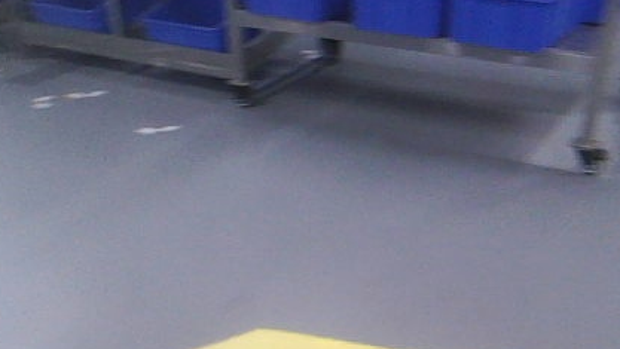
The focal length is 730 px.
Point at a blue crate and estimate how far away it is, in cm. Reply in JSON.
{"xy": [512, 6], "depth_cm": 219.4}
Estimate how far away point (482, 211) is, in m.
2.189
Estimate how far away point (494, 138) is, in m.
2.611
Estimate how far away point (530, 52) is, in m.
2.254
